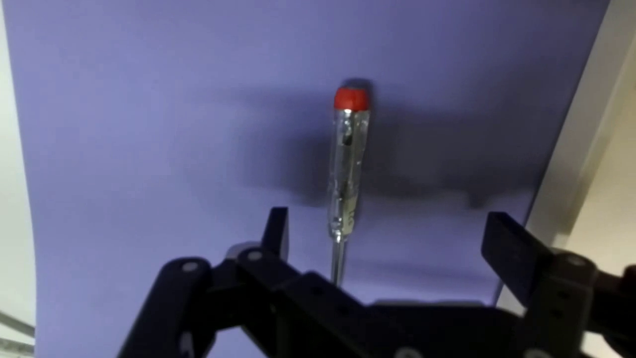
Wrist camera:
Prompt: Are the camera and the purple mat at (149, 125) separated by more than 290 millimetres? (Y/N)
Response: N

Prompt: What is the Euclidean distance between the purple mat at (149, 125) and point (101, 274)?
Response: ~92 millimetres

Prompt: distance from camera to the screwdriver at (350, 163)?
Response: ~168 millimetres

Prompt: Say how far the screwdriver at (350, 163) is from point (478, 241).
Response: ~87 millimetres

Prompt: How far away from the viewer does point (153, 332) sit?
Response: ~82 millimetres

